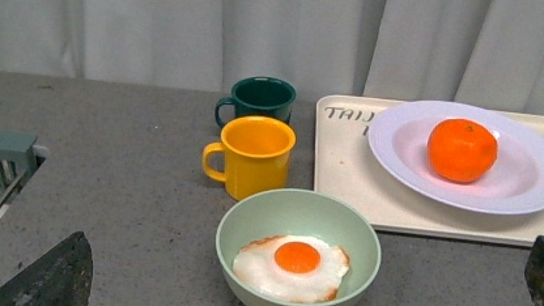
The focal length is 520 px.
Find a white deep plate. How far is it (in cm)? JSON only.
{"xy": [528, 178], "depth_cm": 60.9}
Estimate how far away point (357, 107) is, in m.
0.74
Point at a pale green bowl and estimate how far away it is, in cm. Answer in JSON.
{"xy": [285, 211], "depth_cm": 48.5}
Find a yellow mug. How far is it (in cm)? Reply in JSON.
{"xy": [267, 136], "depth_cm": 57.0}
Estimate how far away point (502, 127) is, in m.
0.68
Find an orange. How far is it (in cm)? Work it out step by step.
Position in the image: (462, 149)
Endpoints: (428, 151), (497, 151)
Size in the image = 497 - 428 = 69 px
Actual size ≈ 7.2 cm
Distance from the camera = focal length * actual size / size in the image = 520 * 7.2 / 69 = 54.3 cm
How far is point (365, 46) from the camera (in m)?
0.72
